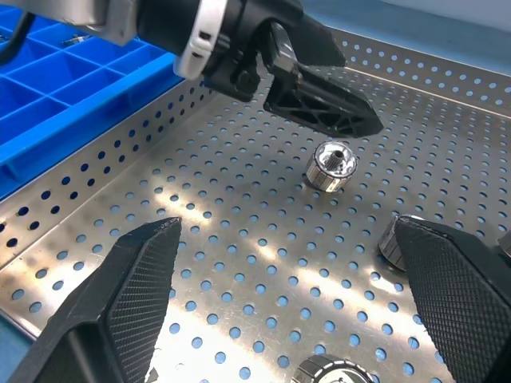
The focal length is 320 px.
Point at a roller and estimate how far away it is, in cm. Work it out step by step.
Position in the image: (332, 163)
Edge pixels: (319, 189), (344, 143)
Apparent span = sqrt((344 - 319)**2 + (189 - 143)**2) = 52 px
True span ~ 4.4 cm
Distance from the camera = focal length * true span / apparent span = 320 * 4.4 / 52 = 27.1 cm
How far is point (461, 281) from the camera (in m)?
0.07
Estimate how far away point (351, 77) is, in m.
0.40
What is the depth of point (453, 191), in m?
0.28
